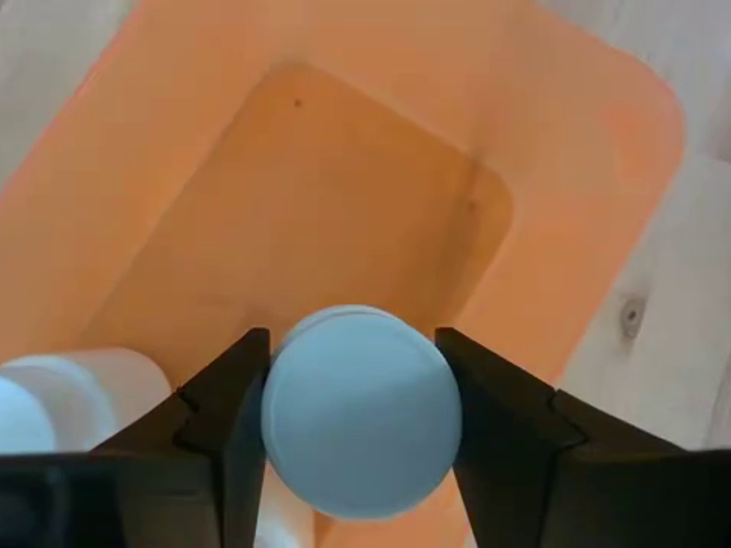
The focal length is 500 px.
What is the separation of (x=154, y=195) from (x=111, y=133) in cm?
2.9

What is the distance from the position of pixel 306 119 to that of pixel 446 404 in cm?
12.8

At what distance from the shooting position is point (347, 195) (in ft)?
0.59

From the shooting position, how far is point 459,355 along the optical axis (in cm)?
9.2

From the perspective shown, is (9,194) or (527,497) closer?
(527,497)

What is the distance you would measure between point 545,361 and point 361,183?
0.298ft

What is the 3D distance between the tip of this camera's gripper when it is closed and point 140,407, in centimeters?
7.4

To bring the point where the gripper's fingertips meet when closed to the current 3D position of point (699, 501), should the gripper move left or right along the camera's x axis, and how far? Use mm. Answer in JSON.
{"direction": "right", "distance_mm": 28}

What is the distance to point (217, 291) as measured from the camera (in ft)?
0.57

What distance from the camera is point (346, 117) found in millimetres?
184

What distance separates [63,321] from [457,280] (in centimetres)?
14.1

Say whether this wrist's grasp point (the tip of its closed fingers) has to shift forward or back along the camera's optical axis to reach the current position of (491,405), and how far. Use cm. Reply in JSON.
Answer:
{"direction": "back", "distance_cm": 3.1}

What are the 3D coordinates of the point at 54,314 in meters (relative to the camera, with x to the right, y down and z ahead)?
(-0.111, 0.014, 0.165)

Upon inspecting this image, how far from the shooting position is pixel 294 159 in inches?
7.10

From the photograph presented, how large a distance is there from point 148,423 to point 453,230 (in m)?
0.14

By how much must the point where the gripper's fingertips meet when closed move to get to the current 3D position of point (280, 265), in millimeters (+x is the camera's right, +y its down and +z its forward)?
(-30, -21, 66)

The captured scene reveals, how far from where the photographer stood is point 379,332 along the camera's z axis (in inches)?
3.63

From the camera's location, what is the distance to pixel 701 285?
190mm

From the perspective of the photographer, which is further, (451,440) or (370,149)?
(370,149)

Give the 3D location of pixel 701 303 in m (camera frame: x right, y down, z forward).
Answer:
(0.120, 0.011, 0.189)

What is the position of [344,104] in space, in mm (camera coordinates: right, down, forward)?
(-8, -63, 184)

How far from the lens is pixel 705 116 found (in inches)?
7.81

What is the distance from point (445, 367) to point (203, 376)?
0.04 m

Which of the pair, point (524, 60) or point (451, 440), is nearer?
point (451, 440)

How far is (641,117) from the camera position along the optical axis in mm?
196
